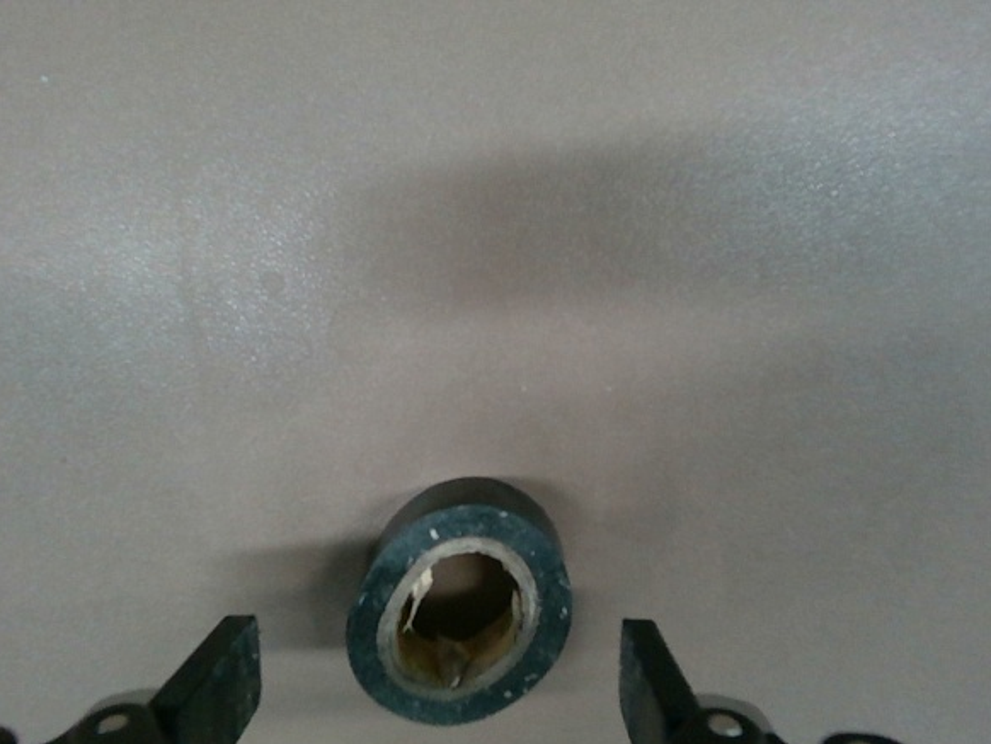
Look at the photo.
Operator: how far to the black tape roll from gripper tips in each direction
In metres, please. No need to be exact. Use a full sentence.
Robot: Measured from the fingertips in the gripper frame, the black tape roll lies 0.00 m to the right, 0.01 m up and 0.00 m forward.
